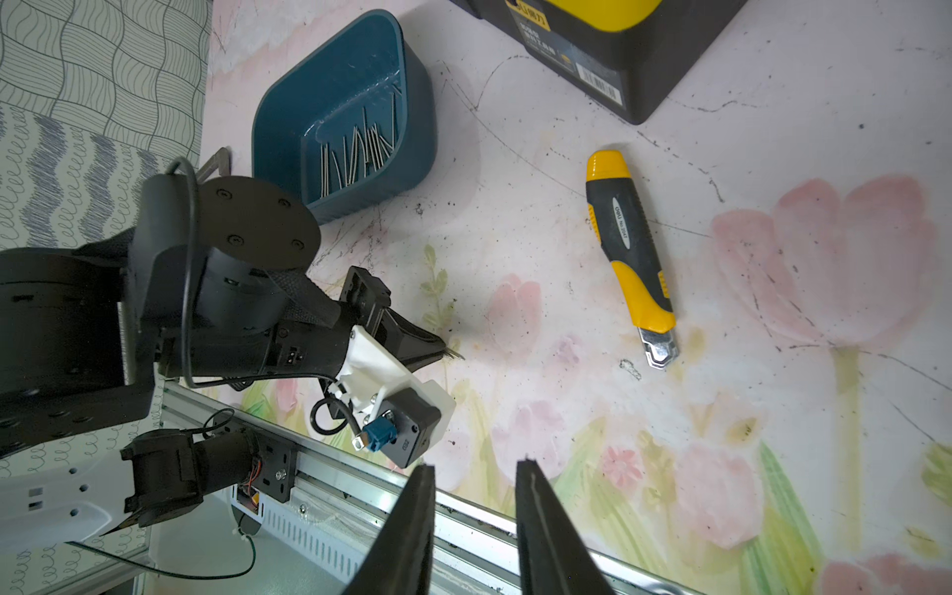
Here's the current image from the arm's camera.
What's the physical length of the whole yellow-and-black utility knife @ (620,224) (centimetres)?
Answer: 15.6
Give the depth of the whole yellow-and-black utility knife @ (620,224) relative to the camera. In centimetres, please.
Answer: 24.6
